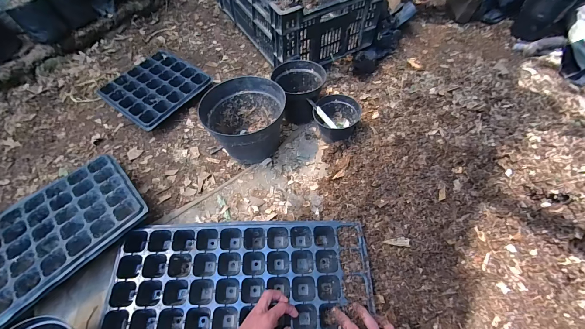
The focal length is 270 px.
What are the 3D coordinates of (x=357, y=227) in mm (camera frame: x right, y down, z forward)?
(148, 144, 605)

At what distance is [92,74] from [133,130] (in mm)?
322

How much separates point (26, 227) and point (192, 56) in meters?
0.74

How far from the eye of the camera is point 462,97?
70.4 cm

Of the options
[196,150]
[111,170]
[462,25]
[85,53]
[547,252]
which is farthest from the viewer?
[462,25]

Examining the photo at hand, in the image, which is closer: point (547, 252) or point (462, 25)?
point (547, 252)

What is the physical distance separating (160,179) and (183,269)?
0.872 feet

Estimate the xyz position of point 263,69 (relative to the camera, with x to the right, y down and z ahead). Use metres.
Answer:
(-0.106, -0.351, 0.989)

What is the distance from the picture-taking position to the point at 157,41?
1.07 meters

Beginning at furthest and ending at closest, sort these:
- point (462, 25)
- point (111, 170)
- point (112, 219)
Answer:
point (462, 25) > point (111, 170) > point (112, 219)

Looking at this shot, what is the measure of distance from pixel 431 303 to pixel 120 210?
68.5 centimetres

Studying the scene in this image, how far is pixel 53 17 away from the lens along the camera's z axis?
35.76 inches

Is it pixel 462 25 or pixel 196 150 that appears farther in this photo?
pixel 462 25

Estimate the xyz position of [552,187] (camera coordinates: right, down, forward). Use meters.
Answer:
(0.471, 0.041, 0.483)

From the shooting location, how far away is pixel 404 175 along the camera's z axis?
62.5cm

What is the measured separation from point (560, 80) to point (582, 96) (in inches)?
3.41

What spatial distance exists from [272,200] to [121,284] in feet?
1.20

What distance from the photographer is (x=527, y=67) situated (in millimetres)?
1002

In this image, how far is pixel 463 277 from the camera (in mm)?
540

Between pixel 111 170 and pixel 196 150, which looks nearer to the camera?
pixel 111 170

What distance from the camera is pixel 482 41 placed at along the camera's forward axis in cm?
112.9

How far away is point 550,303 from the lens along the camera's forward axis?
1.631 ft

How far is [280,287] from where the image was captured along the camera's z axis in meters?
0.59
